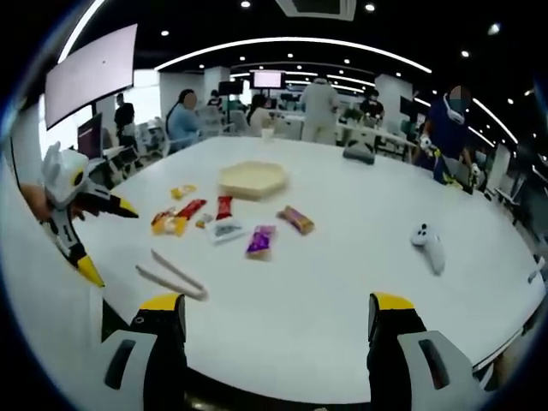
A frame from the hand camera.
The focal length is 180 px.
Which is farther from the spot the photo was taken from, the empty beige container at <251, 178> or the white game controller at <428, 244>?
the empty beige container
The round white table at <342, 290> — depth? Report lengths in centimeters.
about 24.6 centimeters
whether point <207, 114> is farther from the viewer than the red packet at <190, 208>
yes
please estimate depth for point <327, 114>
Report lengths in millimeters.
about 2145 millimeters
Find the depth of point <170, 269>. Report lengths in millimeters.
about 259 millimeters
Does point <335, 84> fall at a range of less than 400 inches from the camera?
yes
